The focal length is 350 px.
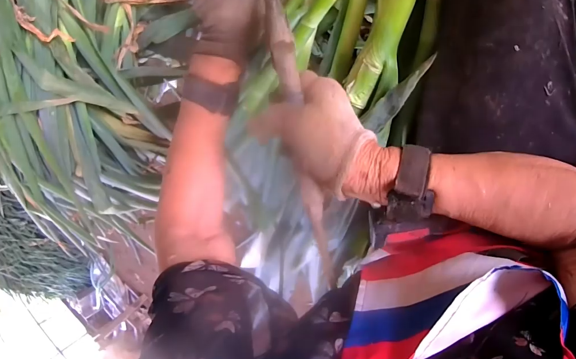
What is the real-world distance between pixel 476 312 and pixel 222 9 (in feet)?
1.14

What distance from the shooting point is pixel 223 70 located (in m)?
0.34

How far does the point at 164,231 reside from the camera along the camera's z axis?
0.35 m

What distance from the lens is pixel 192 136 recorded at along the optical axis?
1.171 ft

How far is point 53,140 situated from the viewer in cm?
45.0

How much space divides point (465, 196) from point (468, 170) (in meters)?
0.02

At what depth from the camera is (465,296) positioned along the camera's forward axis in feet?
0.66

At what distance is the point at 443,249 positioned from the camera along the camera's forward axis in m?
0.29

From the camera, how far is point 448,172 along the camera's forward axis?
0.24 m

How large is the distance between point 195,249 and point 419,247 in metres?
0.22

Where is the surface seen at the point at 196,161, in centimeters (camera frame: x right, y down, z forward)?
(-9.6, -1.8, 36.0)

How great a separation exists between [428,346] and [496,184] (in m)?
0.13

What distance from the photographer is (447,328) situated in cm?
19.3

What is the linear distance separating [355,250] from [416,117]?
0.19m

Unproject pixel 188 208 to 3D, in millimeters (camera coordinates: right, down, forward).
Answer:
(-104, 33, 360)

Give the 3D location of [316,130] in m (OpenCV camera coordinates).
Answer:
(0.021, -0.036, 0.252)

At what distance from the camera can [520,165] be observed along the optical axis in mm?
226
